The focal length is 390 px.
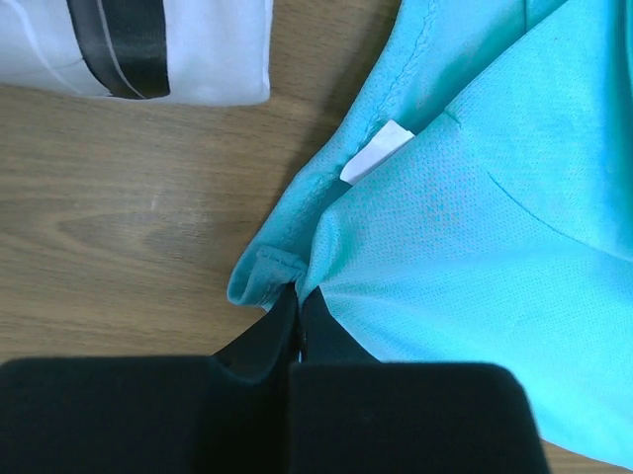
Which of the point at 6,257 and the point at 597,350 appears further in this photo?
the point at 597,350

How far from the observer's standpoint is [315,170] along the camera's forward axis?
13.0cm

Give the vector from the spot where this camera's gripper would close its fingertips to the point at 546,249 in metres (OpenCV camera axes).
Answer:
(0.097, -0.016, 0.004)

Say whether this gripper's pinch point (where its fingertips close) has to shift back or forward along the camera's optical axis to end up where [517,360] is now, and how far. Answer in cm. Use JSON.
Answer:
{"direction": "forward", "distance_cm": 3.0}

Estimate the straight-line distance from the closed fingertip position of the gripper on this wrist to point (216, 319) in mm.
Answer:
38

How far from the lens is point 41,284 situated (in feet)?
0.451

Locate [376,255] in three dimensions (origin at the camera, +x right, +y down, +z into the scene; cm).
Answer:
(2.0, 0.5, 13.6)

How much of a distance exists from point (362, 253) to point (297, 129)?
4.7 centimetres

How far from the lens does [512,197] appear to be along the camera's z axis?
0.464ft

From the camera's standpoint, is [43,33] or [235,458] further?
[43,33]

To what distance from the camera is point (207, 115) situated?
0.121 meters

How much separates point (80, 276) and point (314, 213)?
0.286 feet

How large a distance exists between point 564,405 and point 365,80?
7.56 inches

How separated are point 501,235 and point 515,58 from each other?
0.061 meters

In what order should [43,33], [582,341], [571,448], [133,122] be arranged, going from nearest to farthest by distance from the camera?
1. [43,33]
2. [133,122]
3. [582,341]
4. [571,448]

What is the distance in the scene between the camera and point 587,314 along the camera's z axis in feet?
0.570

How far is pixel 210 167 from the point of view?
12.8 cm

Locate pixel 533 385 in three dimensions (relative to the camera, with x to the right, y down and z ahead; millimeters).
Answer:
(107, 72, 190)

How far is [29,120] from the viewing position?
11.4 cm

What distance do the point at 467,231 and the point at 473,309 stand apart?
0.037m

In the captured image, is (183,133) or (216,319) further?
(216,319)

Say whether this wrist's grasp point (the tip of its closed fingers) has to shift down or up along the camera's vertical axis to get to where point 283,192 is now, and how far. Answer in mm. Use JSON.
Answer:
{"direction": "up", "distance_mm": 36}

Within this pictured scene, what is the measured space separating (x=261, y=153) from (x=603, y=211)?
135 mm

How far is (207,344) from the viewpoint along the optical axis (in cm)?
16.0

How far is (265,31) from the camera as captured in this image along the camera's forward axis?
0.295 feet

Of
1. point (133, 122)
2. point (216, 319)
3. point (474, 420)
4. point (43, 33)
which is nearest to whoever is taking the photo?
point (474, 420)

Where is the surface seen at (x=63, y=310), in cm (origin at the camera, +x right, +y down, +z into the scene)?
(-9.6, 2.6, 14.3)
